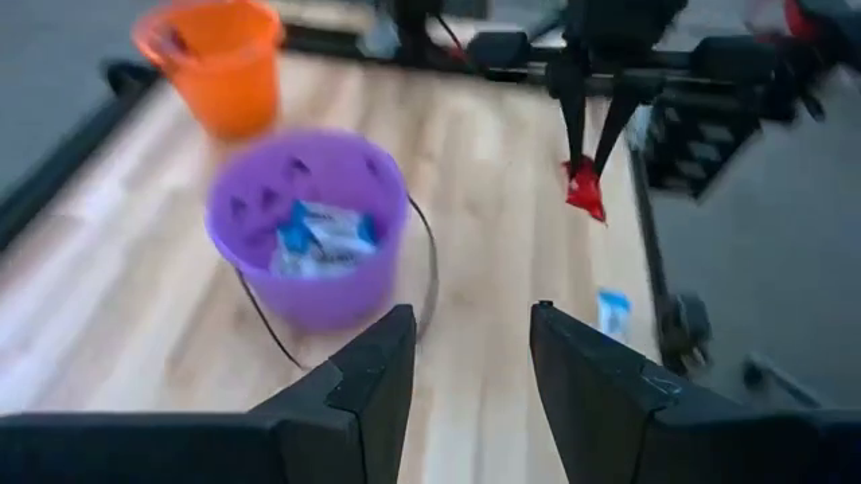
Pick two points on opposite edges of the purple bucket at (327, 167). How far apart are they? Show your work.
Actual size ≈ 16.4 cm
Edge pixels: (207, 209), (398, 243)
Size in pixels = √((398 - 207)² + (243 - 209)²) = 194 px
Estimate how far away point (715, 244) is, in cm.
161.5
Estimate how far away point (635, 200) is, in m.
0.592
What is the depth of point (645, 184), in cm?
61.4
